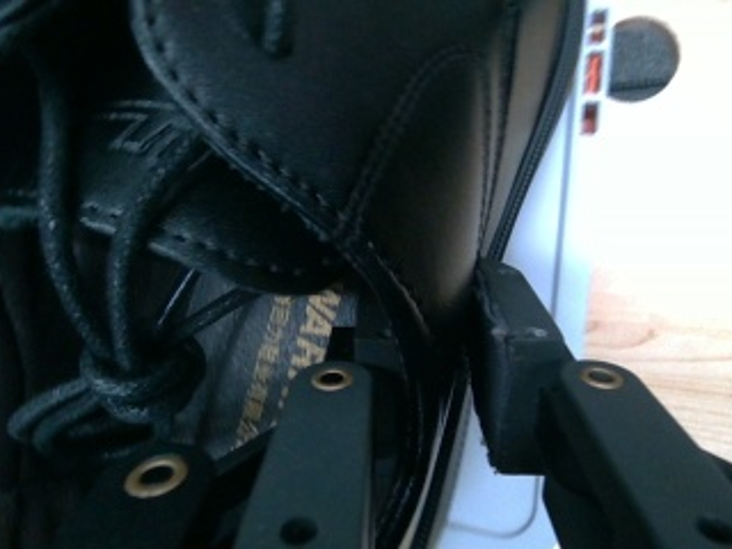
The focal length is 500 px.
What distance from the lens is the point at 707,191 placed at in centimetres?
27.9

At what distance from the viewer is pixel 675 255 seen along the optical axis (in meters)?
0.288

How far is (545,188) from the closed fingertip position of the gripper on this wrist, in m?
0.072

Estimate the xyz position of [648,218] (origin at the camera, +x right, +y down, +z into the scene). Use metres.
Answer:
(0.172, -0.034, 0.291)

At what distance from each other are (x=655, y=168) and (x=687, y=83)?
0.051m

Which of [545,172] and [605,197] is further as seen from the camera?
[605,197]

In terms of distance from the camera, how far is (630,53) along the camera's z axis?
286 mm

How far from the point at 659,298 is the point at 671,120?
0.351ft

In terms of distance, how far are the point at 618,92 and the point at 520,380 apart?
0.902ft

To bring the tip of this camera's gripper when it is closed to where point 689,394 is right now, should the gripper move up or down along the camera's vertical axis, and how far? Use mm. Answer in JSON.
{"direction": "down", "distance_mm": 66}

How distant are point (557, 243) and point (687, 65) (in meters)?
0.207

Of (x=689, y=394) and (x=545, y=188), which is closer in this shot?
(x=545, y=188)

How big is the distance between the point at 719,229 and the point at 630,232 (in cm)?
4.9

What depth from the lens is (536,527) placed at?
15.7 cm

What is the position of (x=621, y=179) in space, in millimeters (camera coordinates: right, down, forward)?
(157, -58, 295)

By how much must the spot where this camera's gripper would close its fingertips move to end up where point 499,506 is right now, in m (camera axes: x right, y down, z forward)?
(0.029, 0.069, 0.050)

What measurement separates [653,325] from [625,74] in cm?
15.4

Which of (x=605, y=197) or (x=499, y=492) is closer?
(x=499, y=492)

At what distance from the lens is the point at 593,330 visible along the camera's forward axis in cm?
30.9

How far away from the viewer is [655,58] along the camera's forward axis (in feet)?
0.924

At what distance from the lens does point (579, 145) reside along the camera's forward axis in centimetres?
15.2

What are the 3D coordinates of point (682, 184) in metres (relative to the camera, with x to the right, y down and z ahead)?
(0.189, -0.054, 0.284)

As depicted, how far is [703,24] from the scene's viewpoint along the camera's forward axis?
0.894 ft

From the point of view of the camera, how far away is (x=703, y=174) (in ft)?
0.916
